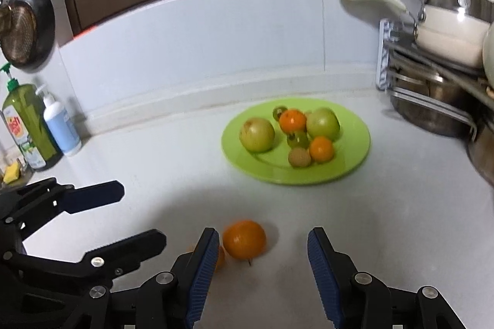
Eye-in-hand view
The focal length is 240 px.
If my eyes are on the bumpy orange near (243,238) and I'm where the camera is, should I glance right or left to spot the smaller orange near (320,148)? Right
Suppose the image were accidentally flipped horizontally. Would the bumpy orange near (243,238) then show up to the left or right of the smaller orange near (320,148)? Right
